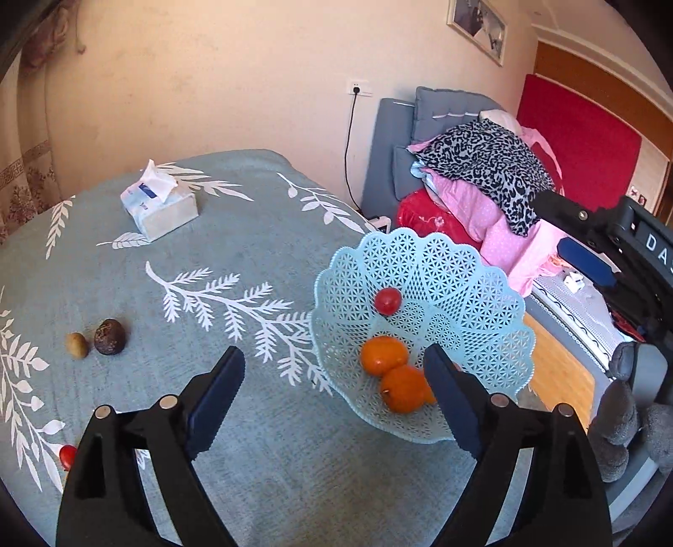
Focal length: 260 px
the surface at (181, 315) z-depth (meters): 0.234
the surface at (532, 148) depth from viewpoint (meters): 1.408
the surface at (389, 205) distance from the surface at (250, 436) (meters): 1.555
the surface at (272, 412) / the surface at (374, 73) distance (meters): 1.606
